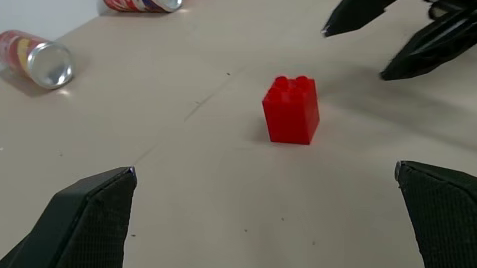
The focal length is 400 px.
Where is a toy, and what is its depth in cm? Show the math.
Location: (290, 106)
Endpoints: (291, 79), (291, 142)
Size in pixels = 142 - 79 = 63 px
Physical size ≈ 4.4 cm
Depth = focal length · physical size / size in pixels = 400 · 4.4 / 63 = 27.9 cm
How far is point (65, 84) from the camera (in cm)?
48.6
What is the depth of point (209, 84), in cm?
38.9
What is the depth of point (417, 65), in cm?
24.5
